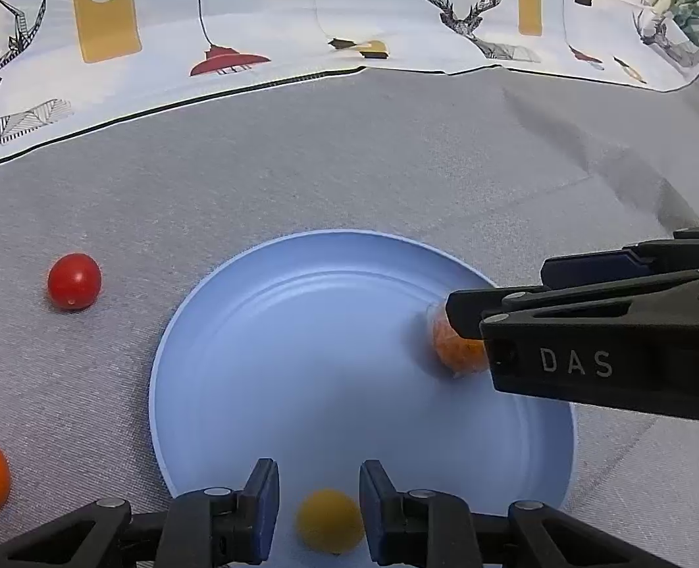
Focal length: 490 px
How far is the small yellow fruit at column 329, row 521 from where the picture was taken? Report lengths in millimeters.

about 166 mm

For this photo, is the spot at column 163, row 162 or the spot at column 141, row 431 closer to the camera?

the spot at column 141, row 431

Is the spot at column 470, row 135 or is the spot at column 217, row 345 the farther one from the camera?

the spot at column 470, row 135

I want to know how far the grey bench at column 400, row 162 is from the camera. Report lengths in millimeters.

about 369 mm

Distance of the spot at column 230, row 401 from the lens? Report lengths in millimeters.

about 212 mm

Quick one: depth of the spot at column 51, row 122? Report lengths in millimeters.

about 339 mm

